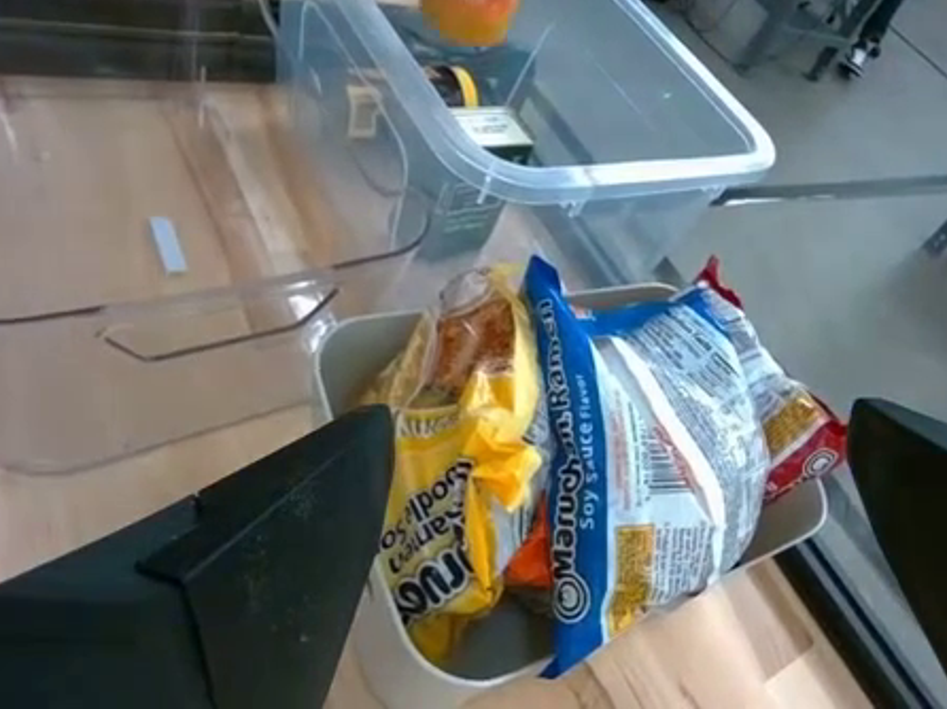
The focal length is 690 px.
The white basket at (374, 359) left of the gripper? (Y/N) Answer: Y.
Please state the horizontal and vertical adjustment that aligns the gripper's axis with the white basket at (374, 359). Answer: To center the white basket at (374, 359) on the tool axis, the gripper moves 8.6 cm left and 5.1 cm down.
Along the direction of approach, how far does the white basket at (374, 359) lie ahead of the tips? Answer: The forward distance from the fingertips along the gripper's axis to the white basket at (374, 359) is 14.6 cm.
